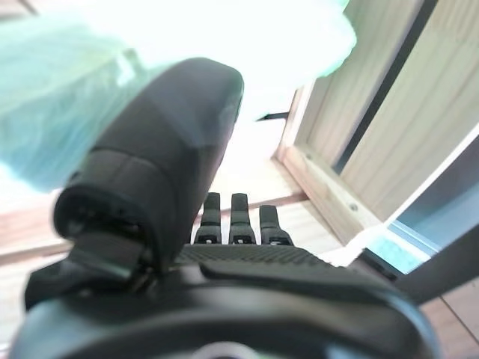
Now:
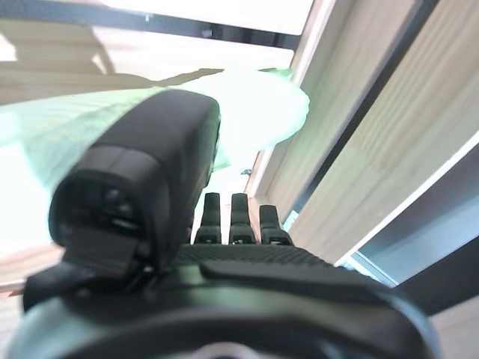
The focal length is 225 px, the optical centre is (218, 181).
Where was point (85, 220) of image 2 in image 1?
on the gripper
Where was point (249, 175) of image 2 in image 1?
[286, 119]
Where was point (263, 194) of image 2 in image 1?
[304, 141]
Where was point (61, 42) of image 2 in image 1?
out of view
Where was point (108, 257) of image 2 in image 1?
on the gripper
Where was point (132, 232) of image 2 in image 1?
on the gripper
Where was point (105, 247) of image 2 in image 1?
on the gripper
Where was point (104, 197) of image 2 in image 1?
on the gripper
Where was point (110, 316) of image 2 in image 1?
on the gripper
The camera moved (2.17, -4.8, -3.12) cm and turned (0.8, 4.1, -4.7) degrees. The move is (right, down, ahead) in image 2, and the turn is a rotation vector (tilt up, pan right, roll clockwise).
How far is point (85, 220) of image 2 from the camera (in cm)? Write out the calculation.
Match in image 1: it moves with the camera, so can't triangulate
Estimated depth ≈ 5.1 cm
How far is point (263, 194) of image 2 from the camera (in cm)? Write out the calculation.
Match in image 1: (304, 141)
Lens distortion: small
Corrected for the turn = (304, 141) rotated by (-0.8, -4.1, 4.7) degrees = (289, 152)
Parallax in y = 152 − 194 = -42 px
Pixels from centre = 152 − 181 = -29 px
Depth = (focal length × move down − pixels from centre × move ahead) / parallax = (225 × (-4.8) − (-29) × (-3.12)) / (-42) = (-1080 − 90.48) / (-42) = -1170.48 / (-42) = 27.9 cm
